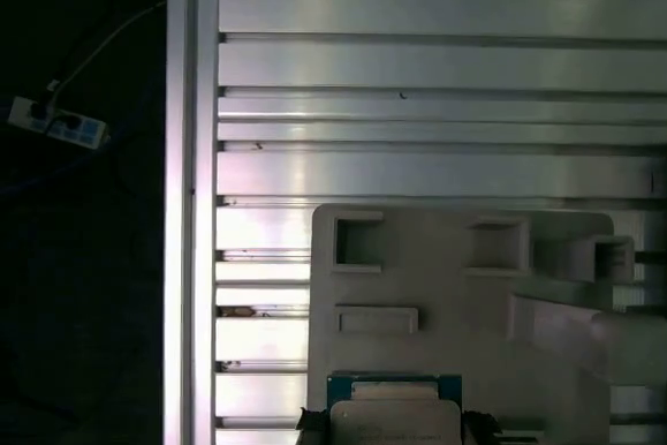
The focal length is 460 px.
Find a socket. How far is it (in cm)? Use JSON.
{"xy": [90, 134], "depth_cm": 111.9}
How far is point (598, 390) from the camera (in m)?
0.33
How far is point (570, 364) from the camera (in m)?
0.33
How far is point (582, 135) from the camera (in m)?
0.34
